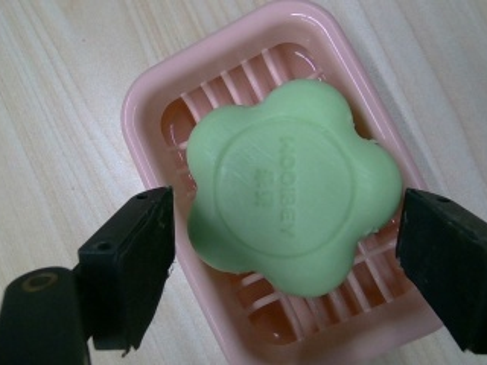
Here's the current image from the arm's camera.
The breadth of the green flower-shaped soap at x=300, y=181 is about 5.7 cm.
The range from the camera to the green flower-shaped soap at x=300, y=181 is 9.0 cm.
